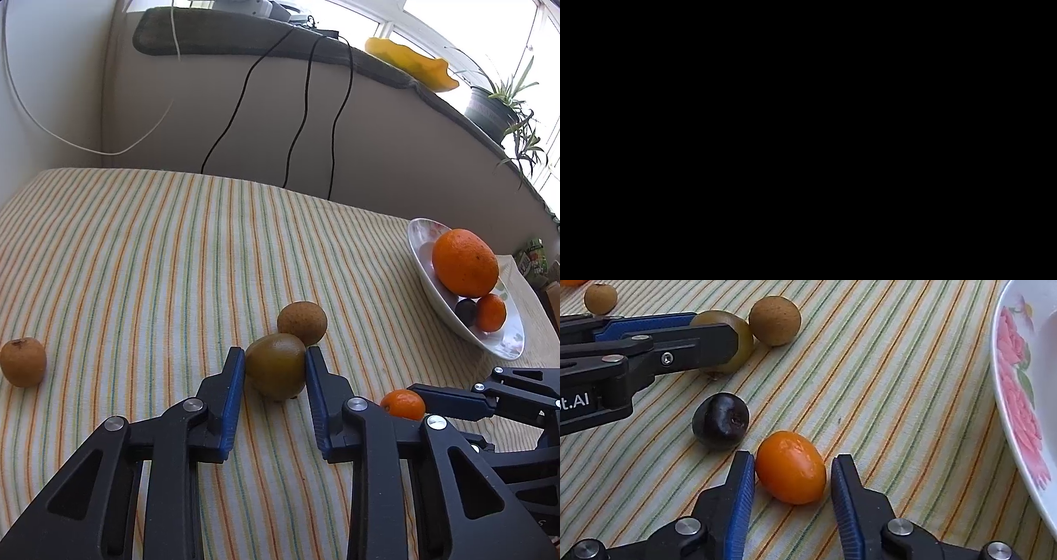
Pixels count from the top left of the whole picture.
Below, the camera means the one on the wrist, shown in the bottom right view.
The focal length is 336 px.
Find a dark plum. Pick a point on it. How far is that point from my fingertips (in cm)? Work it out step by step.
Where the fingertips would meet: at (792, 471), depth ≈ 12.9 cm
Dark plum: at (721, 421), depth ≈ 13.0 cm
Ahead = object depth − fingertip depth = 13.0 − 12.9 = 0.1 cm
Right of the fingertips ≈ -2.8 cm
Down from the fingertips ≈ -1.9 cm
Distance = √(ahead² + right² + down²) = √(0.1² + (-2.8)² + (-1.9)²) = 3.4 cm
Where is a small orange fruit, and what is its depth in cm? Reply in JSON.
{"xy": [790, 474], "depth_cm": 11.1}
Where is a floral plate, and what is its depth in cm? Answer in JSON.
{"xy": [1054, 509], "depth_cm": 7.1}
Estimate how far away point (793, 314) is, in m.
0.159
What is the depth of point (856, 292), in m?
0.182
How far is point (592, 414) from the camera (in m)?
0.083
